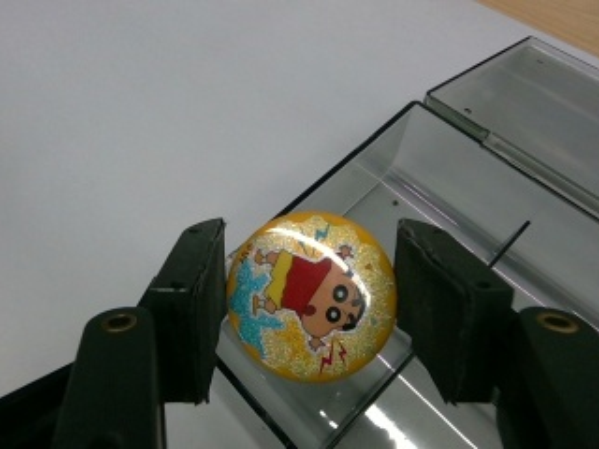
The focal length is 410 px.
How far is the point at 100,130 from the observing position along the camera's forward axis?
0.214 meters

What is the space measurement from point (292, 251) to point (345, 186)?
0.077 metres

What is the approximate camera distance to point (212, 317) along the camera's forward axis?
83 millimetres

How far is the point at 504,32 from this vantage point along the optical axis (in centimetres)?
25.6

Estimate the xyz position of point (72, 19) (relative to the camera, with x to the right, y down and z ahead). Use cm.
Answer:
(-15.1, -13.7, 26.0)

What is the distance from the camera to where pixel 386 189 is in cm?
19.6

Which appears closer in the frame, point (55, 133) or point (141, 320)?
point (141, 320)

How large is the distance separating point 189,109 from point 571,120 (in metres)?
0.202

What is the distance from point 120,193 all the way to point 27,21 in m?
0.166

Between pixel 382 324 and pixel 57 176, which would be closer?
pixel 382 324

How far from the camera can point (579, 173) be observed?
0.667 feet

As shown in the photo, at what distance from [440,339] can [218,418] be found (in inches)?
4.08

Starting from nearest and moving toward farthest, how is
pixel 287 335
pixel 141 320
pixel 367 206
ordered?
pixel 141 320
pixel 287 335
pixel 367 206

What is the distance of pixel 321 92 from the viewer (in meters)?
0.229

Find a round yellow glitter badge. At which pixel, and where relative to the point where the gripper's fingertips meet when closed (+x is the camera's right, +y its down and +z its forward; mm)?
(309, 298), offset (0, 10, -22)

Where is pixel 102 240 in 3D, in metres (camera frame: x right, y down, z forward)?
(-0.091, 0.007, 0.183)

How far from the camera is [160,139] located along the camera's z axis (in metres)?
0.211

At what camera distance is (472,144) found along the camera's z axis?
160mm
